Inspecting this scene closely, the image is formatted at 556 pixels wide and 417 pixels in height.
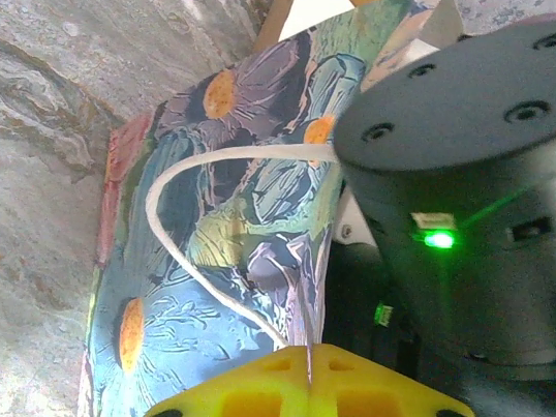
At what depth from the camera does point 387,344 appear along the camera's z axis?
13.2cm

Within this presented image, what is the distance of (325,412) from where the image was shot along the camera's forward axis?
0.203 ft

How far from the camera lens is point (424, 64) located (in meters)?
0.096

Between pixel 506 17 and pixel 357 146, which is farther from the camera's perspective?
pixel 506 17

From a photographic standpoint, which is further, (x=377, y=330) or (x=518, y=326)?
(x=377, y=330)

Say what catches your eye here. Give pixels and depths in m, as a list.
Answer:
- bag [204, 268]: 0.177 m

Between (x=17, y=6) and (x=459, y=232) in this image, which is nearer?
(x=459, y=232)

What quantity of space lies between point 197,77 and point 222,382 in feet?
1.142

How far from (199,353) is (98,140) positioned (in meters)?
0.220

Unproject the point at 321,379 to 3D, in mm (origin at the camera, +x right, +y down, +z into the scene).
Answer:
(8, 31, 72)

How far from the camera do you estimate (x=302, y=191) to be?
15.3 cm

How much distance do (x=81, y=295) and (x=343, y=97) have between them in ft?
0.793

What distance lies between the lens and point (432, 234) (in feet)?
0.229

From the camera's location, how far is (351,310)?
0.477 ft

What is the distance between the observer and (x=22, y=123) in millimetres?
286

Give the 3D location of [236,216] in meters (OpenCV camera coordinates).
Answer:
(-0.018, 0.004, 0.176)

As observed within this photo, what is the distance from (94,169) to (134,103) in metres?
0.065

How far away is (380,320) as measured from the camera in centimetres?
13.6
